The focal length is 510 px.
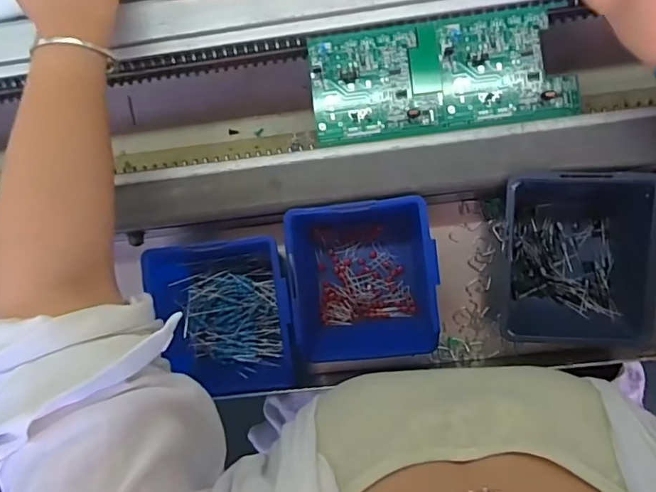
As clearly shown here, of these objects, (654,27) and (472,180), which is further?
(472,180)

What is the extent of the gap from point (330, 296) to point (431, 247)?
116mm

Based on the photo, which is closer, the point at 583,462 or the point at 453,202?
the point at 583,462

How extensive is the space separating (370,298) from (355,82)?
0.639ft

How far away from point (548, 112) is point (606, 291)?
166mm

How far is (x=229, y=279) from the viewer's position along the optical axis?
0.475 metres

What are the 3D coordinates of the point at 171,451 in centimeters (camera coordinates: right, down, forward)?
(-8.9, 11.8, 29.5)

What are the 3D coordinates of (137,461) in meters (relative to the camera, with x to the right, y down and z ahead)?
(-0.100, 0.113, 0.271)

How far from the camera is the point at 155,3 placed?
455mm

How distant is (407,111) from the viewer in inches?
16.82

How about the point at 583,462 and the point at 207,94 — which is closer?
the point at 583,462

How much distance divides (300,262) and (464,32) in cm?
24.1

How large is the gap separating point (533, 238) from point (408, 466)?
24.4 centimetres

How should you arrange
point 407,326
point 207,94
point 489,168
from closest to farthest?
point 489,168 < point 407,326 < point 207,94

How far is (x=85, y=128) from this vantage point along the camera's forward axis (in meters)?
0.379

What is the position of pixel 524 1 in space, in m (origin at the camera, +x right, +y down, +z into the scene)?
(0.167, -0.208, 0.421)

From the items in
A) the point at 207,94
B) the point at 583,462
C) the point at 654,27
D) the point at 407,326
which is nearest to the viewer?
the point at 583,462

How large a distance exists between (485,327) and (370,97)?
23.4 cm

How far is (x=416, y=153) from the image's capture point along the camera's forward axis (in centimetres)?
41.8

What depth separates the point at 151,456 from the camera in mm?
278

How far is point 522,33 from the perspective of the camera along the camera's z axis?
418 mm

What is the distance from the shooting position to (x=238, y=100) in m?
0.591

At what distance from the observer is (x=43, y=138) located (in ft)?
1.170
